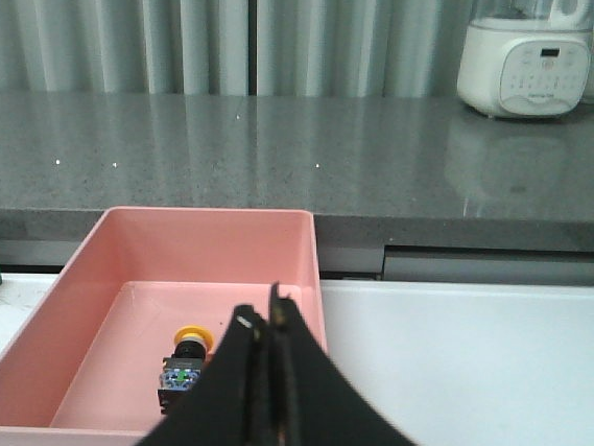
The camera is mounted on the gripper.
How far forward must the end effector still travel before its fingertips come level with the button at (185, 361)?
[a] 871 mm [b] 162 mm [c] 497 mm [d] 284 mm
d
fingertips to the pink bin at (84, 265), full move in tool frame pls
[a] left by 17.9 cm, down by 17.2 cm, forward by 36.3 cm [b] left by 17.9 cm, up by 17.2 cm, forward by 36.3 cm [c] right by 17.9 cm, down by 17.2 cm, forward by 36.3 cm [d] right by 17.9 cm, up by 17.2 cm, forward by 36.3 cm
a
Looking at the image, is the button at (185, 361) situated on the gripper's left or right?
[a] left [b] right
a
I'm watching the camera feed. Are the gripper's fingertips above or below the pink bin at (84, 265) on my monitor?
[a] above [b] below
b
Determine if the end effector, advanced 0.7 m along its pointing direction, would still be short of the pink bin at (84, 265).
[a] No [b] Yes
a
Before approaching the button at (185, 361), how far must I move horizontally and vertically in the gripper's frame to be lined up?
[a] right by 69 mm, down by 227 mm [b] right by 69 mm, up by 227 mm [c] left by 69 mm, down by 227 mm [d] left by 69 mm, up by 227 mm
c
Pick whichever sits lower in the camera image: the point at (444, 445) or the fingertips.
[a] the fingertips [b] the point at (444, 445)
b
